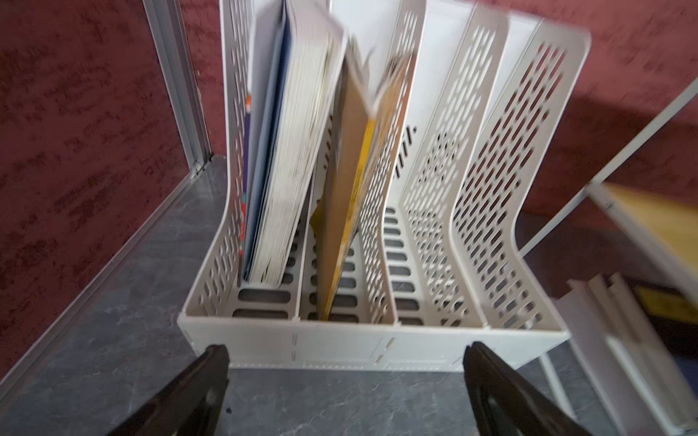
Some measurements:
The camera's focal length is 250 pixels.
How far must the arm move sideways so the gripper is aligned with the white file organizer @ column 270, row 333? -> 58 mm to the left
How far forward is the white file organizer, measured from the fingertips along where the gripper points? -> 67 mm
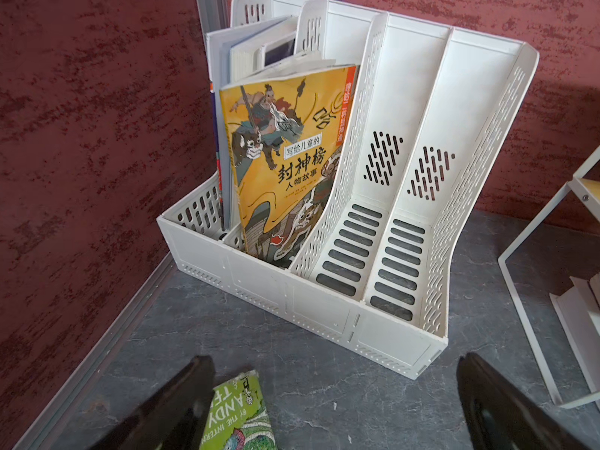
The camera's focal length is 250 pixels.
How far must the arm move sideways so the gripper is aligned with the white file organizer @ column 442, row 85? -> 138 mm to the right
How far forward is the white file organizer @ column 442, row 85, measured from the fingertips along where the gripper points? -> 306 mm
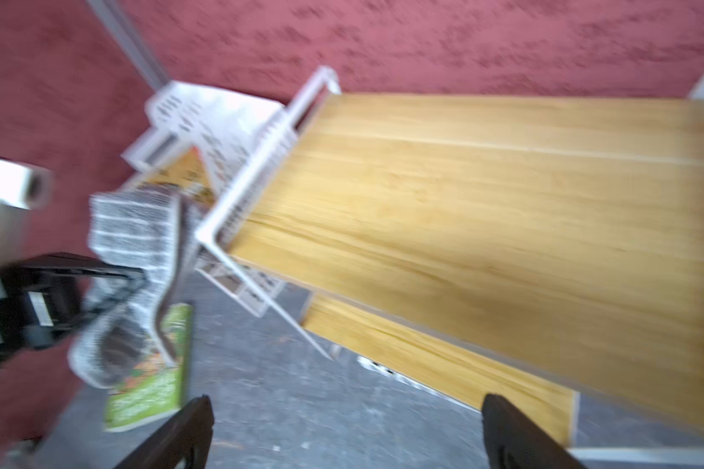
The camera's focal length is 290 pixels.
How far must the arm move sideways so the gripper is aligned with the grey striped cloth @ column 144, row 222? -> 172 mm to the left
How far forward is the grey striped cloth, measured from the fingertips along where the gripper points? -> 166 mm
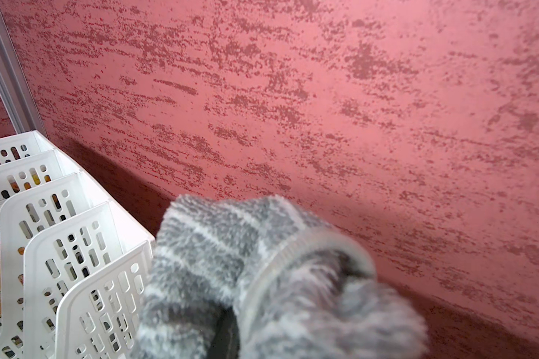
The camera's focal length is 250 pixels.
How far must the arm move sideways so the gripper is aligned with the white perforated file organizer @ column 68, row 196? -> 241 mm to the left
How far forward is the white perforated file organizer @ column 68, row 196, measured from the fingertips along where the gripper points? -> 215 mm
